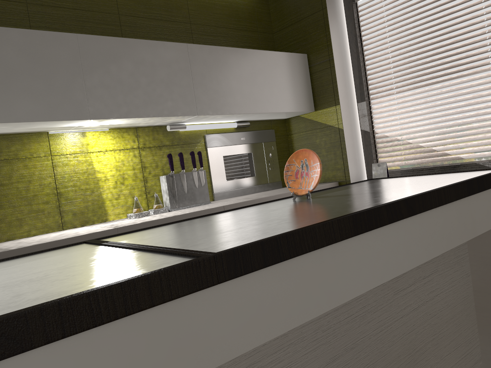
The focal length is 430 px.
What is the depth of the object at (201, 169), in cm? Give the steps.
Edges: (198, 151), (204, 185)
True span ≈ 21.9 cm
Span in pixels = sqrt((204 - 198)^2 + (185 - 151)^2) = 35 px
Distance = focal length * true span / span in pixels = 430 * 21.9 / 35 = 269.1 cm
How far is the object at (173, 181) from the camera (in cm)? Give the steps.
Edges: (169, 153), (175, 207)
True span ≈ 33.5 cm
Span in pixels = sqrt((175 - 169)^2 + (207 - 153)^2) = 54 px
Distance = focal length * true span / span in pixels = 430 * 33.5 / 54 = 266.8 cm
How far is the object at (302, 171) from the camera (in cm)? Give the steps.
Edges: (307, 149), (307, 198)
True span ≈ 19.1 cm
Span in pixels = 198 - 149 = 49 px
Distance = focal length * true span / span in pixels = 430 * 19.1 / 49 = 167.6 cm
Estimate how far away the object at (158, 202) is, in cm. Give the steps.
Edges: (156, 193), (154, 209)
True span ≈ 10.1 cm
Span in pixels = sqrt((156 - 154)^2 + (209 - 193)^2) = 16 px
Distance = focal length * true span / span in pixels = 430 * 10.1 / 16 = 271.4 cm
